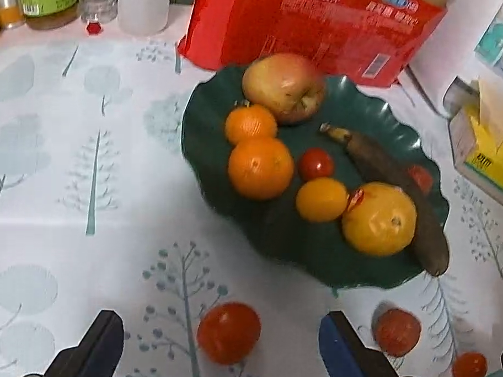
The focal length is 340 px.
Measure the width of the dark red tomato at pixel (229, 329) from the image. Answer in inches.
1.4

I'd like to know the distance between the green scalloped plate at pixel (272, 225) and the apple at pixel (284, 84). Answer in inches.
4.5

Could you check which is nearer to the camera, the apple at pixel (284, 84) or the dark red tomato at pixel (229, 329)?
dark red tomato

Range to the green scalloped plate at pixel (272, 225) (inches)?
9.1

